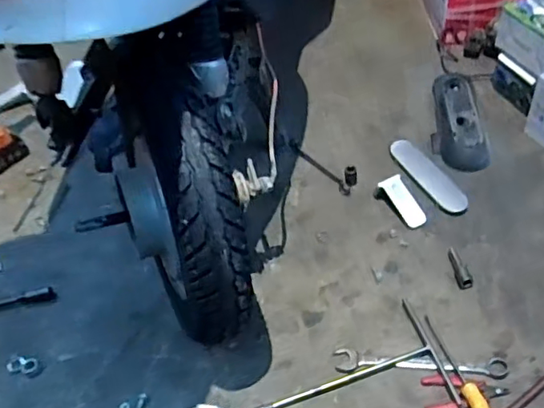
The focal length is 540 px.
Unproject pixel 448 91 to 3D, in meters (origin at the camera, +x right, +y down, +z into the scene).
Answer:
(0.419, -0.261, 1.257)

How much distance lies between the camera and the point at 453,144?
1113mm

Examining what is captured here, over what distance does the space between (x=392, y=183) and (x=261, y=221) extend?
0.265m

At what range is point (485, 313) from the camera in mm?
842

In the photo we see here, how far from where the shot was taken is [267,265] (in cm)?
99.4

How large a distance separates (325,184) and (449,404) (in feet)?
1.698

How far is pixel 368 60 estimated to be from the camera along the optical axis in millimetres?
1426

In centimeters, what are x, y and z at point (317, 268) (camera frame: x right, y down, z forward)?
(8.4, 11.7, 95.1)

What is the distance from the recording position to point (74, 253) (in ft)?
3.395

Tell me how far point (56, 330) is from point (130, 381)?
15.8 cm

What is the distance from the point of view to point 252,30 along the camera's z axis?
3.354 feet

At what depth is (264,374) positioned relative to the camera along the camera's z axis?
2.802 ft

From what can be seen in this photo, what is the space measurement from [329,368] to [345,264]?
0.724 feet

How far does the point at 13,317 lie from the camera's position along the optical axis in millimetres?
979

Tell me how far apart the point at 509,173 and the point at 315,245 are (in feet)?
1.434

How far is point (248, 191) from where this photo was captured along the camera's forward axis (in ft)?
2.748

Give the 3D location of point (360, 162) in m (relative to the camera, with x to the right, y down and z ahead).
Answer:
(0.191, -0.085, 1.142)
